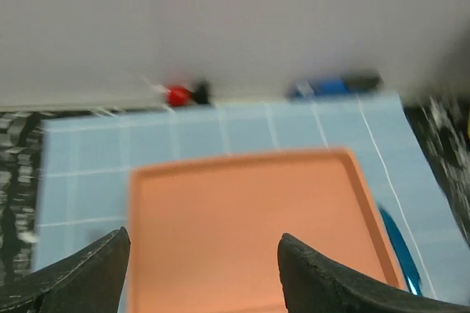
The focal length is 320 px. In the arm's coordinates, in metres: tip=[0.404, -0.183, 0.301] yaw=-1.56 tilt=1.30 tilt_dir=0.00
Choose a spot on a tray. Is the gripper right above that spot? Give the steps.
Tray: pixel (209, 218)
Spot straight below the gripper: (203, 309)
Error right in the image ≈ 0.009 m
Error up in the image ≈ 0.123 m
Image right, in the arm's axes = (cos(yaw), sin(yaw)) = (cos(-1.56), sin(-1.56)) = (0.011, -1.000)
Image up, in the arm's axes = (-sin(yaw), cos(yaw)) = (1.000, 0.011)
Move = error right × image right + error up × image up = 0.009 × (0.011, -1.000) + 0.123 × (1.000, 0.011) = (0.123, -0.008) m
Goal = tip + move = (0.404, -0.183) + (0.123, -0.008) = (0.527, -0.191) m
Distance to move = √(0.123² + (-0.008)²) = 0.123 m
Lined up (within 0.02 m)? 0.123 ≥ 0.02, so no
